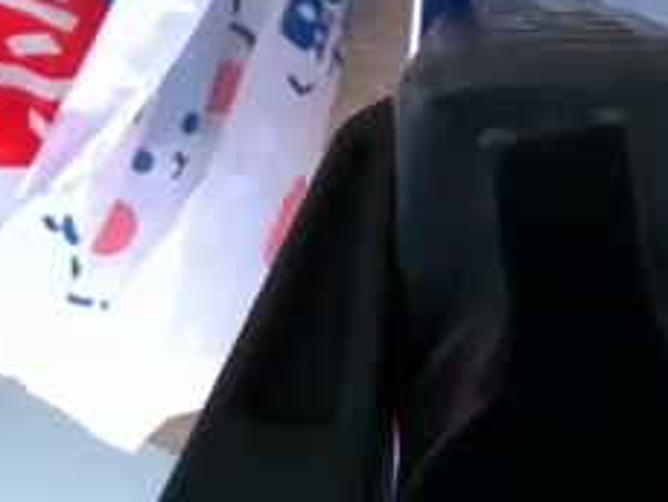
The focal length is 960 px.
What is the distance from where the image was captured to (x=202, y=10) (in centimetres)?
20.8

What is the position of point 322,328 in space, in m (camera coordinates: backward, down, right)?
(-0.094, 0.007, -0.001)

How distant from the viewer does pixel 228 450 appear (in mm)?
83

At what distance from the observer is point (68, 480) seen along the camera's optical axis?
1.63 metres

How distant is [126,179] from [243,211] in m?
0.05

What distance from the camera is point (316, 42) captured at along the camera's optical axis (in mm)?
264

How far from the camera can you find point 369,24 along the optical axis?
0.28m

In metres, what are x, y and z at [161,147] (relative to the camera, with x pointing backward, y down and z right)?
(-0.240, -0.026, -0.041)

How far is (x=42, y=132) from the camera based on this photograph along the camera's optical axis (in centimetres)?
22.4

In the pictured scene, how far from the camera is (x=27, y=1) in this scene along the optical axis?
233mm

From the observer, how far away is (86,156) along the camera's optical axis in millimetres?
221

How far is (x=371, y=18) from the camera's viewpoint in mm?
275

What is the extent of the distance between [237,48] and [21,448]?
157.1 centimetres

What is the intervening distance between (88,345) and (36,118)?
68mm

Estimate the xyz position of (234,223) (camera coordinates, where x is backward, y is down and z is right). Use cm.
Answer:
(-27.6, -0.8, -2.7)
